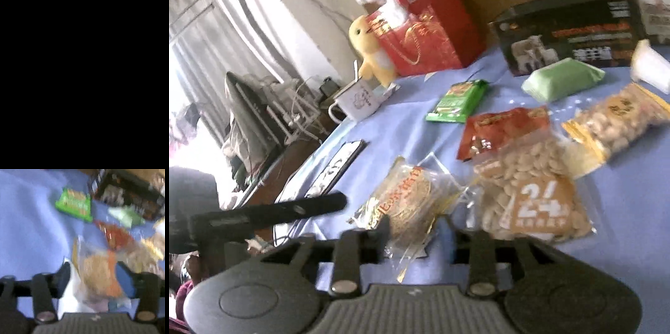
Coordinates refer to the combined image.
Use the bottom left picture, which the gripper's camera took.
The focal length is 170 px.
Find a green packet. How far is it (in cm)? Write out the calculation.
Position in the image: (74, 204)
Opposite edges: (60, 196), (91, 209)
Size in pixels = √((91 − 60)² + (209 − 196)²) = 34 px
Physical size ≈ 6.4 cm
Depth = focal length × physical size / size in pixels = 170 × 6.4 / 34 = 32.0 cm
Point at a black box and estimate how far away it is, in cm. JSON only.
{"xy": [128, 195], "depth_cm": 41.5}
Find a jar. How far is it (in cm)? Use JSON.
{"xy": [164, 186], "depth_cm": 51.2}
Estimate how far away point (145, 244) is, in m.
0.341
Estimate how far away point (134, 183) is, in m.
0.397
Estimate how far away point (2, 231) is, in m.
0.201
